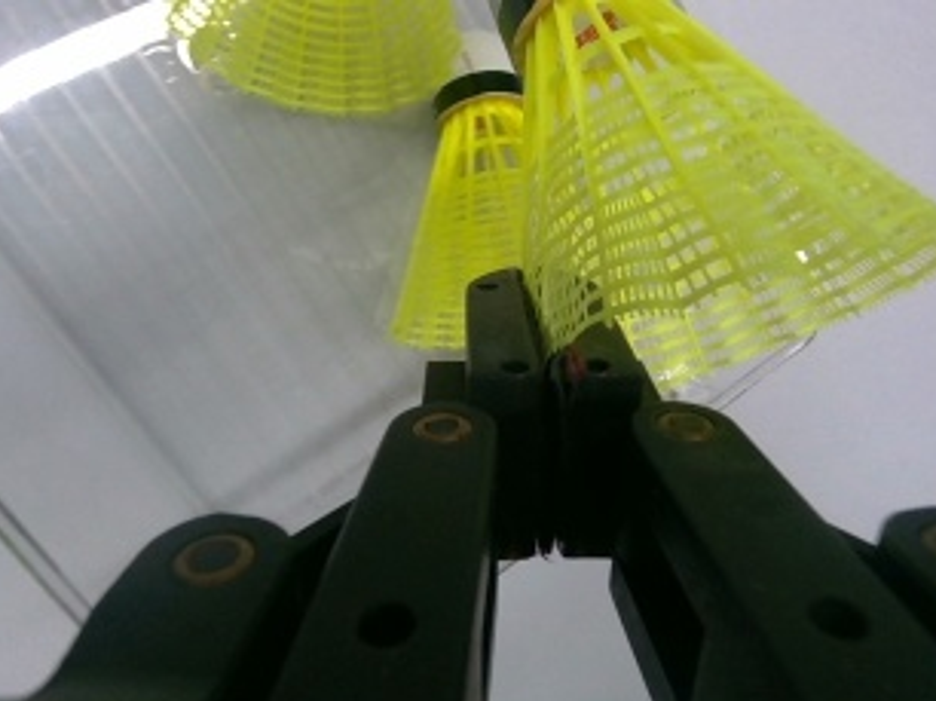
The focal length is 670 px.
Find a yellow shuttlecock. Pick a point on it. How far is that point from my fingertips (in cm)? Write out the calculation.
Where the fingertips would meet: pixel (522, 339), depth ≈ 10.8 cm
Yellow shuttlecock: pixel (338, 56), depth ≈ 17.9 cm
Forward = object depth − fingertip depth = 17.9 − 10.8 = 7.1 cm
Right of the fingertips ≈ -4.7 cm
Down from the fingertips ≈ -8.0 cm
Distance = √(forward² + right² + down²) = √(7.1² + (-4.7)² + (-8.0)²) = 11.7 cm
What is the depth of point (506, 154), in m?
0.166
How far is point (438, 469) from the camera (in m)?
0.073
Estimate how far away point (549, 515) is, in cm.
9.3
